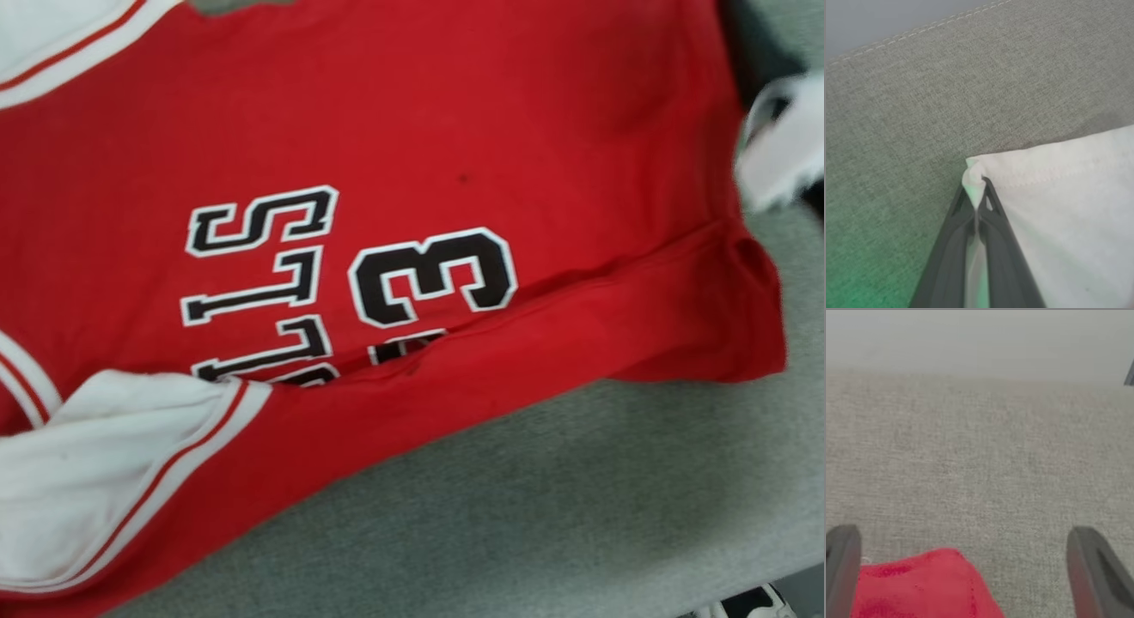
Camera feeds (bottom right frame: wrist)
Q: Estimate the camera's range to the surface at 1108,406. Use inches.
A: 11.3
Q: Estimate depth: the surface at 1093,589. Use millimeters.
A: 90
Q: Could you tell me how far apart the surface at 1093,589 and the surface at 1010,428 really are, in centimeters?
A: 17.8
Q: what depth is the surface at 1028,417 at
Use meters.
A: 0.272
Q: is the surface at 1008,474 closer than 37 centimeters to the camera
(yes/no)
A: Yes
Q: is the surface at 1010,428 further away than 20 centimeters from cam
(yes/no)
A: Yes
